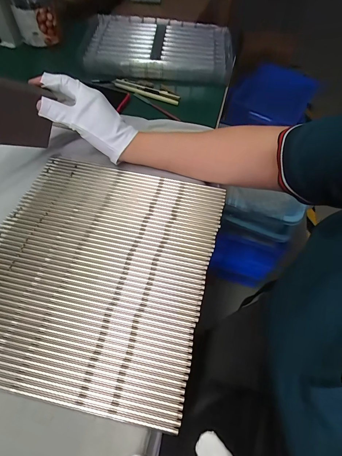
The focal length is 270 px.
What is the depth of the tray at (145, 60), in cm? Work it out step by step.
Opposite edges: (86, 45), (233, 57)
Real size: about 29.6 cm
Apparent size = sqrt((233 - 86)^2 + (57 - 45)^2) = 147 px
Depth = focal length * real size / apparent size = 270 * 29.6 / 147 = 54.4 cm
